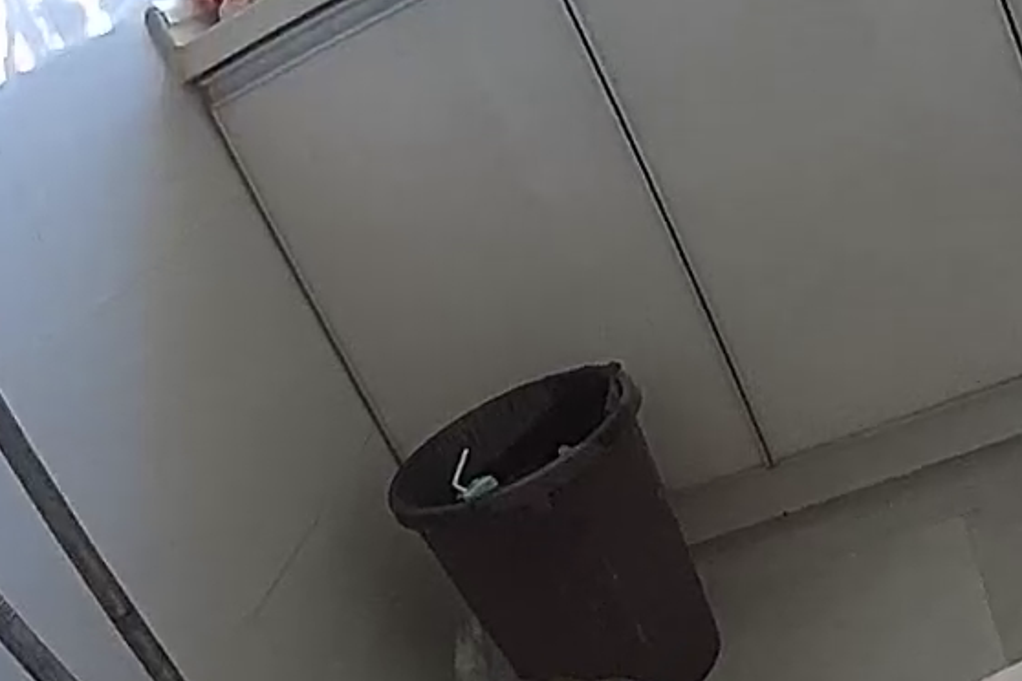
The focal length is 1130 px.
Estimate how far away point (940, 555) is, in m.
1.116
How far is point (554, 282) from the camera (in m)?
1.177
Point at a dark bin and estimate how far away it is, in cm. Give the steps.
Pixel: (563, 555)
Endpoints: (457, 590), (674, 518)
Apparent span = sqrt((674 - 457)^2 + (590 - 518)^2) = 229 px
Real span: about 21.4 cm
Distance = focal length * real span / apparent span = 1130 * 21.4 / 229 = 105.6 cm
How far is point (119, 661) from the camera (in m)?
0.775
